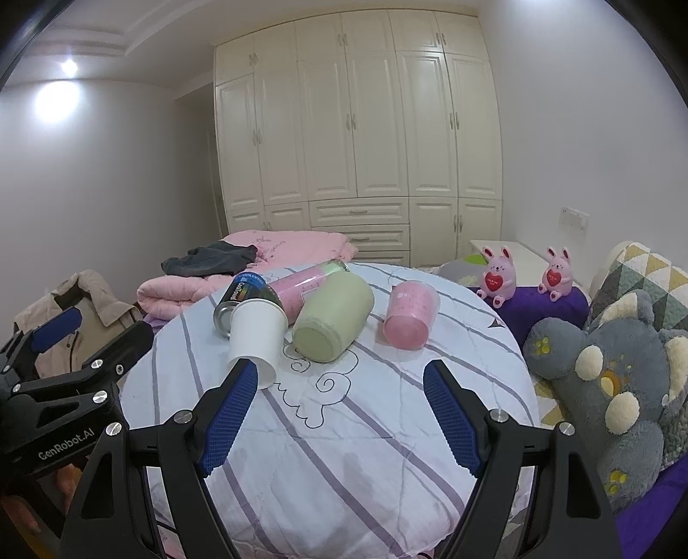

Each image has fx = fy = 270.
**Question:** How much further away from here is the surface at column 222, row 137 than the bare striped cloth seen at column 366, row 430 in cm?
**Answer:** It's 167 cm farther away.

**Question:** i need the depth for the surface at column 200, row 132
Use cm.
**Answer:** That's 288 cm.

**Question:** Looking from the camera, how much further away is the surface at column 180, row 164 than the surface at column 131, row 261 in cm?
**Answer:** 48 cm behind.

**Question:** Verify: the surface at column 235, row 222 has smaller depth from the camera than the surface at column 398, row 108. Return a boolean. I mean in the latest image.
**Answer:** false

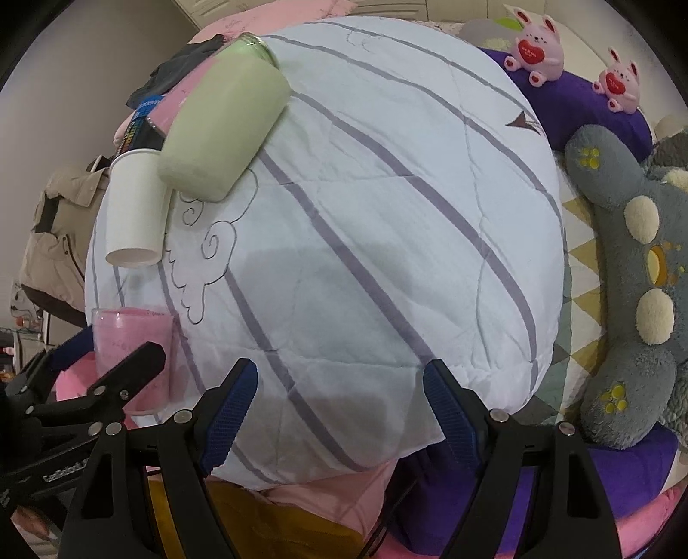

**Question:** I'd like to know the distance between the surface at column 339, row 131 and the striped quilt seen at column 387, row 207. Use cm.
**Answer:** My estimate is 7 cm.

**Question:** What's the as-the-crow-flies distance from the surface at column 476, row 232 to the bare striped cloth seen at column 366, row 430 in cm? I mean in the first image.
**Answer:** I'd say 209 cm.

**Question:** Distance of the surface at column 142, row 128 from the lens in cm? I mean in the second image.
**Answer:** About 18 cm from the camera.

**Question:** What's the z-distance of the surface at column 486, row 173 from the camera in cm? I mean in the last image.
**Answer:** The surface at column 486, row 173 sits about 13 cm away.

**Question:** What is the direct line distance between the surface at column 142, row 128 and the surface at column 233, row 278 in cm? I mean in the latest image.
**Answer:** approx 22 cm

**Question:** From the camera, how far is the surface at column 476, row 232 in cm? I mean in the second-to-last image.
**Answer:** 188 cm or so.

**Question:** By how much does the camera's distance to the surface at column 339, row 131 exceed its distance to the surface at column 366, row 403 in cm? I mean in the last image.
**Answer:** Around 4 cm, I think.

